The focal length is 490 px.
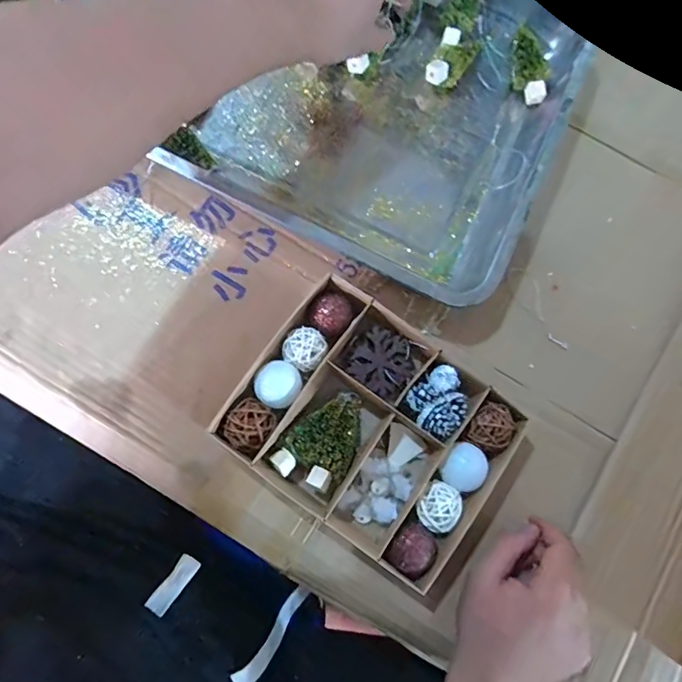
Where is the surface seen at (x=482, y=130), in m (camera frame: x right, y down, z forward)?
(0.141, -0.210, 0.488)

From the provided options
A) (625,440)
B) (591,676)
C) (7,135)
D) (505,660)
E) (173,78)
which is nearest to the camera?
(7,135)

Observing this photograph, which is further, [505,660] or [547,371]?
[547,371]

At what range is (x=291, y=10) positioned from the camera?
331mm

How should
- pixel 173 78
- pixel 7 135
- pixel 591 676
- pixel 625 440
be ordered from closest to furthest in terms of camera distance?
pixel 7 135, pixel 173 78, pixel 591 676, pixel 625 440

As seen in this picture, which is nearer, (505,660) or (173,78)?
(173,78)

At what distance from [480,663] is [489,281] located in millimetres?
291

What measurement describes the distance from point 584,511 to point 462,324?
192 mm

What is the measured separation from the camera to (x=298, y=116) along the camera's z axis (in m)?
0.47

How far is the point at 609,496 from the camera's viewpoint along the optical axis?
1.387ft

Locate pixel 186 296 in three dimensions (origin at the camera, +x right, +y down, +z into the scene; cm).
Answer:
(-13.9, -4.0, 44.1)

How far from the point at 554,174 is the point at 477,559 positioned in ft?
1.21

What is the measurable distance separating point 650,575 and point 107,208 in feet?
1.84

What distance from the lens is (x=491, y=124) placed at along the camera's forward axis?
49.0cm

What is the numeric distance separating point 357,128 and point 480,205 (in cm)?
14.0

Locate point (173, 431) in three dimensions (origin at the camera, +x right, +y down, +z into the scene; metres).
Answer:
(-0.142, 0.077, 0.418)

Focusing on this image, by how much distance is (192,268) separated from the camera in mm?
448

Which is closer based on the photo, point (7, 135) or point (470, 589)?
point (7, 135)

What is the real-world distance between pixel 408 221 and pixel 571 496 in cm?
28.6

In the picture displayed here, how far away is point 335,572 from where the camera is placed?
0.41m

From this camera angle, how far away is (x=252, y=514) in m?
0.41

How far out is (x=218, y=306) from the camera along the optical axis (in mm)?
441

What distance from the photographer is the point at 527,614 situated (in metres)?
0.35
